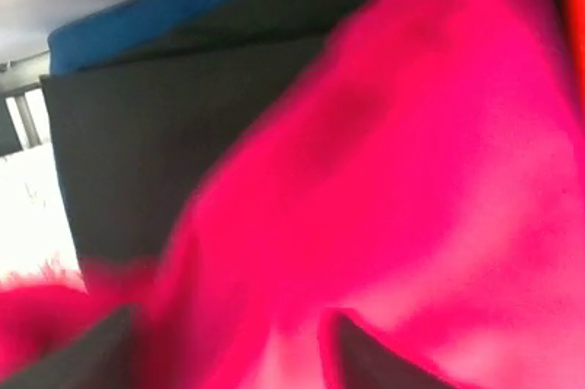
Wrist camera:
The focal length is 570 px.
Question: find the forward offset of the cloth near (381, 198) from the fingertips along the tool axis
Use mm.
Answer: 23 millimeters forward.

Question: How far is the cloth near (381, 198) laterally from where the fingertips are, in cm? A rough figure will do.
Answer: Best guess: 4 centimeters to the right.

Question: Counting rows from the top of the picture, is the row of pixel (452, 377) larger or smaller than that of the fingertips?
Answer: The row number is larger for pixel (452, 377).

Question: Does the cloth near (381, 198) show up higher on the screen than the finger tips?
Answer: Yes.

